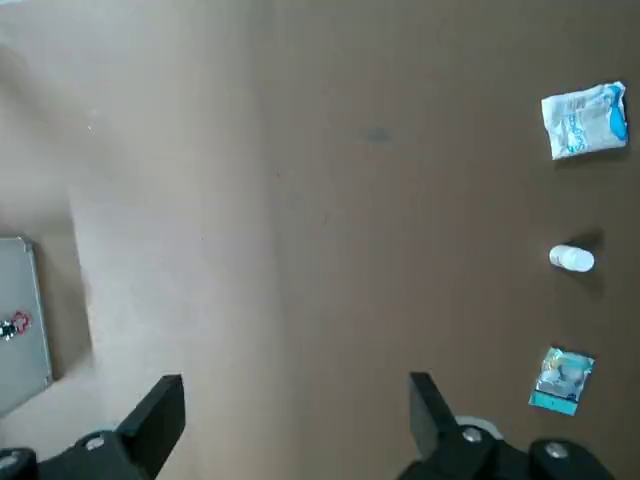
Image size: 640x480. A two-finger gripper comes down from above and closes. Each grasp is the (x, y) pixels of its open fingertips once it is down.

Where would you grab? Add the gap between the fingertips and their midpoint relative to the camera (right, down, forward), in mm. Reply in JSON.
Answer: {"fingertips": [[564, 274], [575, 240]], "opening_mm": 52, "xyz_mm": [360, 23, 556]}

